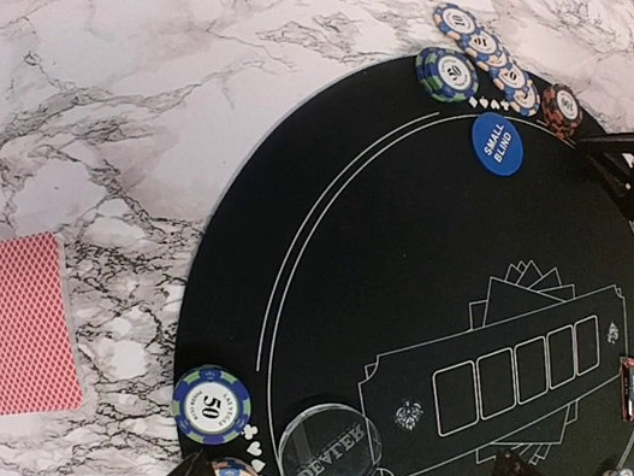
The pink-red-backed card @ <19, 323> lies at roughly 16.7 centimetres from the camera.
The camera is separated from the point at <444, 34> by 27.8 centimetres.
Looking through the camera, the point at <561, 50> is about 32.1 centimetres away.
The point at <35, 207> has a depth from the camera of 19.1 centimetres.
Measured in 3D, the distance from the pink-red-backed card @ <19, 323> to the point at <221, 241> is 11.9 centimetres.
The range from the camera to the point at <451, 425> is 23.7 centimetres.
